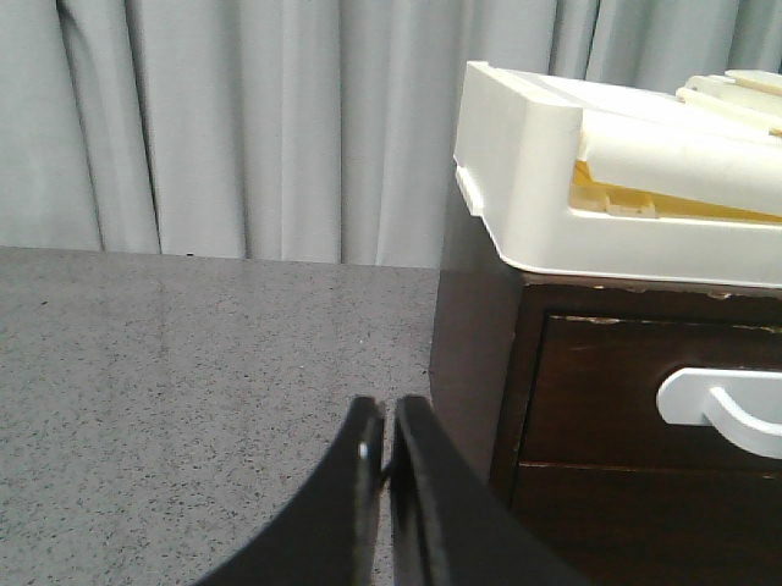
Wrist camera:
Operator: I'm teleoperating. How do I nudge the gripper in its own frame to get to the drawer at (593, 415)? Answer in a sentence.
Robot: Move 9.5 cm to the right, 9.0 cm down and 13.9 cm forward.
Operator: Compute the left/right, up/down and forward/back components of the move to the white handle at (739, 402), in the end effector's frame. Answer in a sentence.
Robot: It's 15.7 cm to the right, 7.9 cm down and 13.3 cm forward.
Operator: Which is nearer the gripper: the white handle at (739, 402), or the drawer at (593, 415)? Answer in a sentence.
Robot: When the white handle at (739, 402) and the drawer at (593, 415) are compared by distance to the fingertips, the closer is the drawer.
